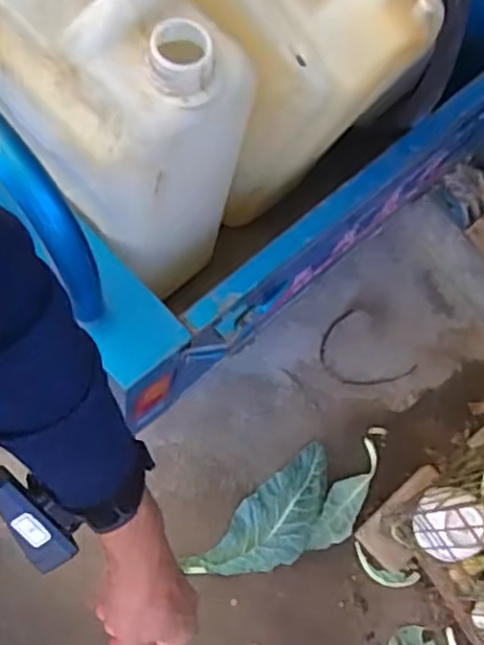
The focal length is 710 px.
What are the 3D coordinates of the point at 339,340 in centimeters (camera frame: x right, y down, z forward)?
(18.9, 4.2, 144.0)

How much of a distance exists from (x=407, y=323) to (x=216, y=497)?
1.704ft

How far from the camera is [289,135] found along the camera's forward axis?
0.87 meters

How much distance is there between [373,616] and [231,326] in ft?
2.29

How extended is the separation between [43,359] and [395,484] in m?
1.07

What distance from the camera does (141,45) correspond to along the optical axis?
2.136 feet

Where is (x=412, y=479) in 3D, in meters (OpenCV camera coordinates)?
(0.308, 0.291, 1.304)

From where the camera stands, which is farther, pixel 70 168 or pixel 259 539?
pixel 259 539

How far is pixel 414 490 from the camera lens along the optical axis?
1.29 m

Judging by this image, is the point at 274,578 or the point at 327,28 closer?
the point at 327,28

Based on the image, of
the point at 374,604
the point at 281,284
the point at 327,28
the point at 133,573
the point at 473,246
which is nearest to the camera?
the point at 133,573

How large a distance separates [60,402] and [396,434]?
1090mm

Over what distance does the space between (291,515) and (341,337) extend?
1.257 ft

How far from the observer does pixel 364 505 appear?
1.29 metres

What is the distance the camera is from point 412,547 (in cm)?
121.4

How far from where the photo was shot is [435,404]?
138.1cm

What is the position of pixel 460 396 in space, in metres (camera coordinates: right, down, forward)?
(0.410, 0.148, 1.384)

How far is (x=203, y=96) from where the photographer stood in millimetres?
670

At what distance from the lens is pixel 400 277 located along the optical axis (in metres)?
1.48

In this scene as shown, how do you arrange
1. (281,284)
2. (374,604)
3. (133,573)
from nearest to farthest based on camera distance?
(133,573), (281,284), (374,604)

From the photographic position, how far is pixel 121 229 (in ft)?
2.61

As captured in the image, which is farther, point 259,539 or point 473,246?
point 473,246

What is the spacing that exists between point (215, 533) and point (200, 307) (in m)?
0.58
